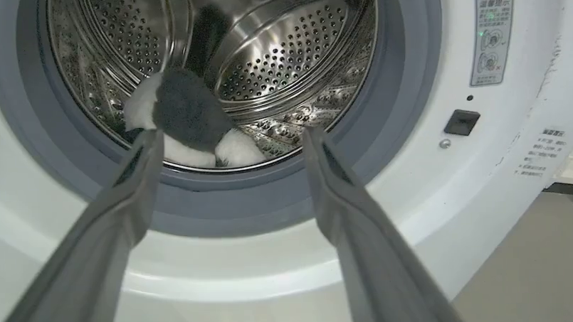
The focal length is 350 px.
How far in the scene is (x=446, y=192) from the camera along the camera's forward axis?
0.343m

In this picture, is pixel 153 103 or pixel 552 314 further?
pixel 552 314

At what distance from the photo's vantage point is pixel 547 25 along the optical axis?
24.6 cm

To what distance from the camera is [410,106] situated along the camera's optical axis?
0.282m

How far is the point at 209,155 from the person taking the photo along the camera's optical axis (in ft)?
1.412

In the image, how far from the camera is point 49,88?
28.2 centimetres

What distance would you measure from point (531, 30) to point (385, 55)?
0.098 meters

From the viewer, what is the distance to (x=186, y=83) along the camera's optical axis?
1.419 feet

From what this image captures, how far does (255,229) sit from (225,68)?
0.387 m

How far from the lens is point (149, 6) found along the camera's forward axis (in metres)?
0.545

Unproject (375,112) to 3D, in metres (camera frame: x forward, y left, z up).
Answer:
(0.307, -0.074, 0.041)

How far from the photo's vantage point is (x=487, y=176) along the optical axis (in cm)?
32.0

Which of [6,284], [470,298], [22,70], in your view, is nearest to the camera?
[22,70]

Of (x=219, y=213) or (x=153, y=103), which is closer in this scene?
(x=219, y=213)

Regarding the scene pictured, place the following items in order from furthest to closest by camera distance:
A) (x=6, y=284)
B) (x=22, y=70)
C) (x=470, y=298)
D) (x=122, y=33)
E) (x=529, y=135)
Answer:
(x=470, y=298)
(x=122, y=33)
(x=6, y=284)
(x=529, y=135)
(x=22, y=70)

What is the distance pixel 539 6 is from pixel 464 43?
1.95 inches

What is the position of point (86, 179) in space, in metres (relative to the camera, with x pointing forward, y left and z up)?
(0.293, 0.179, -0.018)

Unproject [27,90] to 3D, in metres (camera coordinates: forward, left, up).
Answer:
(0.237, 0.199, 0.052)

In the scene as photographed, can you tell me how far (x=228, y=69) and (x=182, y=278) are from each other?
401 millimetres

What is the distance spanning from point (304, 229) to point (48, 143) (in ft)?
0.816

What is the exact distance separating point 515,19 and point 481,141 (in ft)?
0.336

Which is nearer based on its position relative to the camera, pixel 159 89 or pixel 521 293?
pixel 159 89

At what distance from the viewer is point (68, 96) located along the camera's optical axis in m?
0.317
